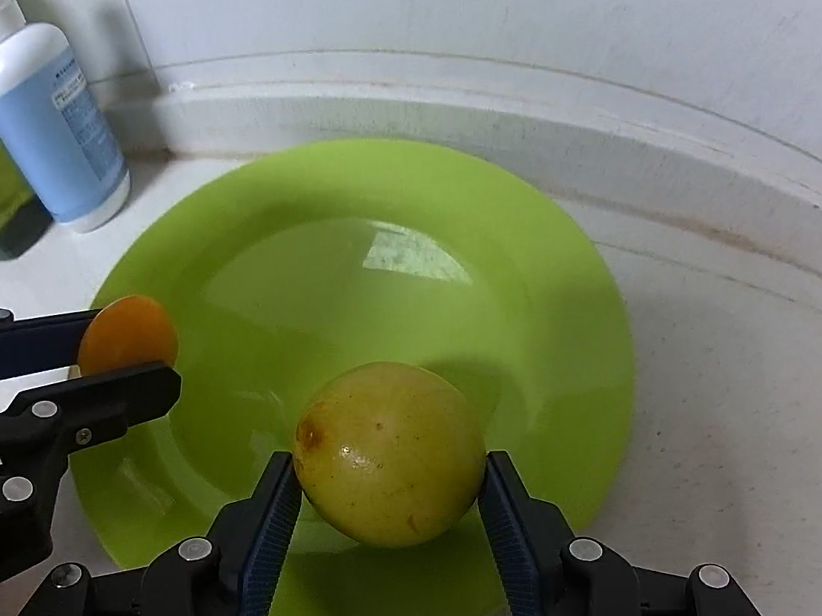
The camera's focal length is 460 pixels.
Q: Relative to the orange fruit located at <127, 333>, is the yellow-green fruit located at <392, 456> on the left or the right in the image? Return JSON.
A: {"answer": "right"}
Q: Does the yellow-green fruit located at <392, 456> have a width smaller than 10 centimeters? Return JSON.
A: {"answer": true}
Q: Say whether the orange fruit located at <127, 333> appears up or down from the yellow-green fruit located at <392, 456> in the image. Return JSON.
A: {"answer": "up"}
